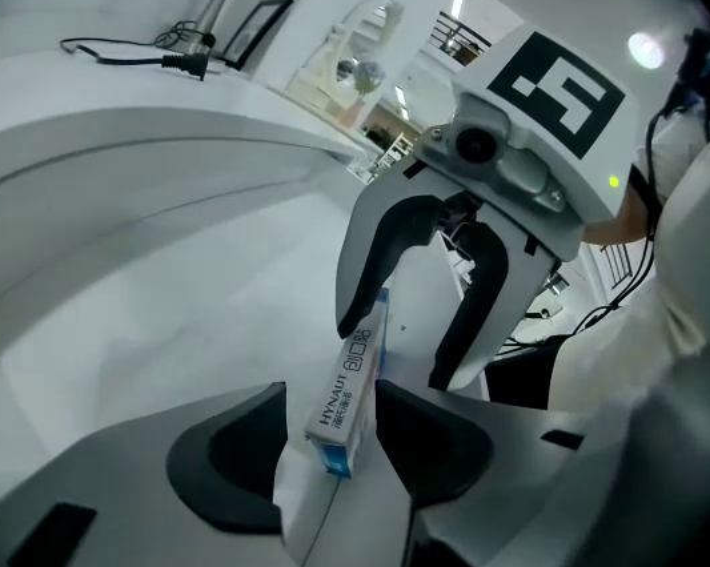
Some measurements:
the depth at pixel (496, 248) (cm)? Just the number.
11.3

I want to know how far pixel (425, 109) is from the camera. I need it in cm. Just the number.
337.9

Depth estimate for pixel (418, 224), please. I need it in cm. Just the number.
13.4

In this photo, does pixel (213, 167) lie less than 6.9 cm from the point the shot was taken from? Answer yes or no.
no

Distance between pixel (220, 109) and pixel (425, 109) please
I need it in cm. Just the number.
508.2

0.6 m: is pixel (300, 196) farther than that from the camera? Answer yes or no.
no

